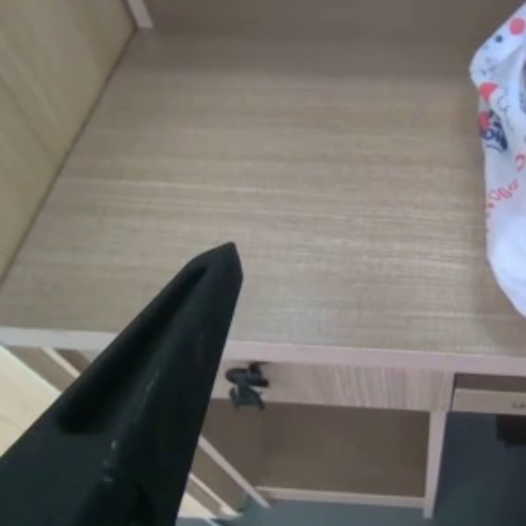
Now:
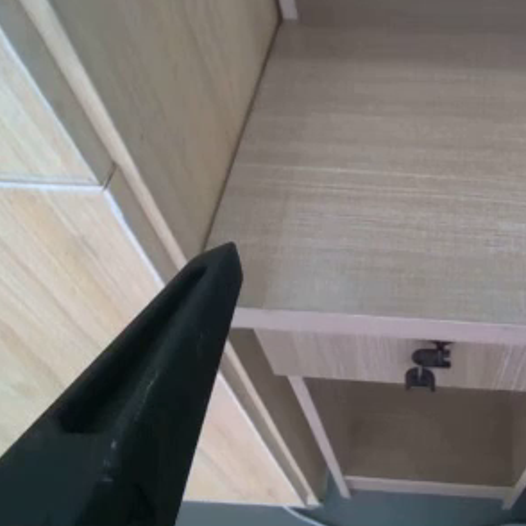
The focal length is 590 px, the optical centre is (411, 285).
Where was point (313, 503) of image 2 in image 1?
[230, 514]
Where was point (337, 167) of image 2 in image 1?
[161, 181]
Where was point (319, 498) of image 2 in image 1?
[237, 508]
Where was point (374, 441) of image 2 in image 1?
[290, 450]
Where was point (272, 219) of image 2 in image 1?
[84, 236]
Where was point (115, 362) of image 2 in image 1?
on the gripper
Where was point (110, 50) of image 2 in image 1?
out of view
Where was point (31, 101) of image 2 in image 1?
out of view
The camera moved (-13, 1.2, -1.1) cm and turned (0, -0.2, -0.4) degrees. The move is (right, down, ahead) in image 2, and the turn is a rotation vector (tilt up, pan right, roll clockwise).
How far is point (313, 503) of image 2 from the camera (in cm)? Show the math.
Same point in image 1: (230, 514)
Lens distortion: small
With the camera's turn undone = (230, 514) rotated by (0, 0.2, 0.4) degrees = (231, 512)
Disparity in x = 231 − 313 = -82 px
Pixels from centre = 231 − 411 = -180 px
Depth = (focal length × move right − pixels from centre × move ahead) / disparity = (590 × (-13) − (-180) × (-1.1)) / (-82) = (-7670 − 198) / (-82) = -7868 / (-82) = 96.0 cm
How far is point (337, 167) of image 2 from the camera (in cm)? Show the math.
Same point in image 1: (161, 181)
Lens distortion: small
With the camera's turn undone = (161, 181) rotated by (0, 0.2, 0.4) degrees = (164, 179)
Disparity in x = 164 − 337 = -173 px
Pixels from centre = 164 − 411 = -247 px
Depth = (focal length × move right − pixels from centre × move ahead) / disparity = (590 × (-13) − (-247) × (-1.1)) / (-173) = (-7670 − 271.7) / (-173) = -7941.7 / (-173) = 45.9 cm
